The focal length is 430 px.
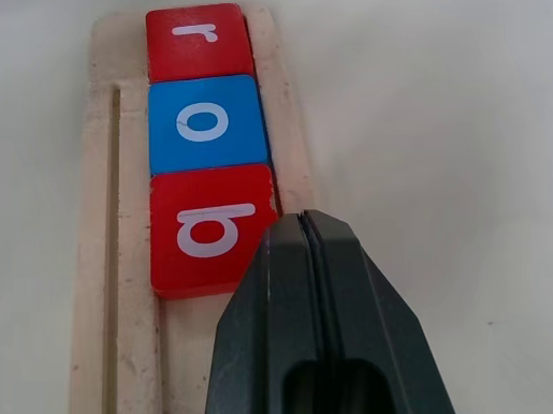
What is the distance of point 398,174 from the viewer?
0.425ft

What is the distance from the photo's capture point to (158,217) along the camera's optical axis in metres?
0.108

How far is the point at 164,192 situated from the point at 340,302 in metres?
0.063

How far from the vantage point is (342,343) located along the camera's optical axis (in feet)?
0.193

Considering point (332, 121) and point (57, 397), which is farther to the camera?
point (332, 121)

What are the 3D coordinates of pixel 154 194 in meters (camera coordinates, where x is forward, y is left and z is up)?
(0.111, 0.032, 0.003)

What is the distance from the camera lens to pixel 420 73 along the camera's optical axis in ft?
0.485

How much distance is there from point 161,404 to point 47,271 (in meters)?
0.047

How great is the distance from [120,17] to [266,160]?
89 millimetres

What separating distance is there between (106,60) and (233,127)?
0.059 metres

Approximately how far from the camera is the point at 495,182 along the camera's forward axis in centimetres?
13.0

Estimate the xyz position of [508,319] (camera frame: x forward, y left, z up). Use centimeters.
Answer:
(11.2, -6.2, -3.0)

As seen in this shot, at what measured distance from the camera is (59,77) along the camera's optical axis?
14.5 centimetres

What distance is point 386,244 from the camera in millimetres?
120

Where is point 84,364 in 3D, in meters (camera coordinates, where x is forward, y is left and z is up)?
(0.101, 0.045, -0.037)

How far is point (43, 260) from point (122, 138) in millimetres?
41

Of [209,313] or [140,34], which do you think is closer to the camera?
[209,313]

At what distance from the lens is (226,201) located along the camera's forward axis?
4.32 inches

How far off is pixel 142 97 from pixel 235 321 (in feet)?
0.315

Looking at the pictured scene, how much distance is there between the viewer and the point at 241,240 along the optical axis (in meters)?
0.105
